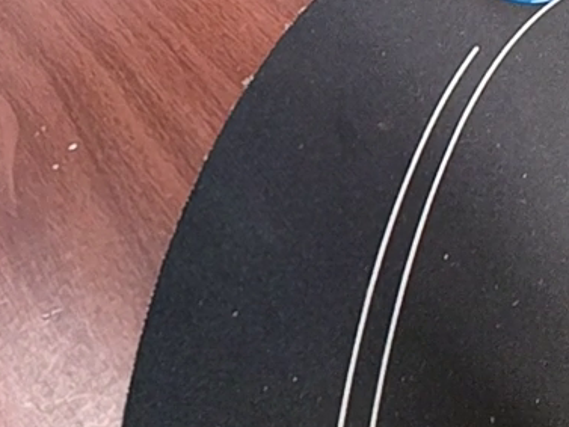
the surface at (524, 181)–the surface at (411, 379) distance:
6 cm.
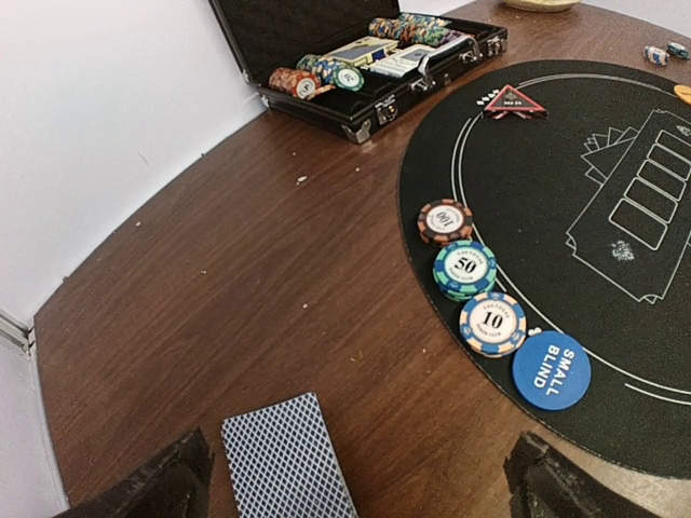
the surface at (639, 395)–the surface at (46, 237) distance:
60 cm.
